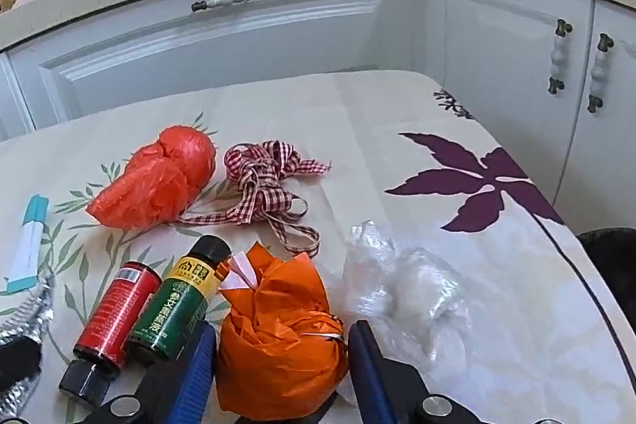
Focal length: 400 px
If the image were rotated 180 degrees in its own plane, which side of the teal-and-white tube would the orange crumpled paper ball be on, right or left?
left
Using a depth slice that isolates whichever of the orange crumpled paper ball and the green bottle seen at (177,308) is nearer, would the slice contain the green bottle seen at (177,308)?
no
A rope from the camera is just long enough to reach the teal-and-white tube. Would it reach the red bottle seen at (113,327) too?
yes
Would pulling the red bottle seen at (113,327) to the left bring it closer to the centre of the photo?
no
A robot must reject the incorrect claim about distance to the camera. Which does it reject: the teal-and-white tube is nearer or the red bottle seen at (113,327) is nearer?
the teal-and-white tube is nearer
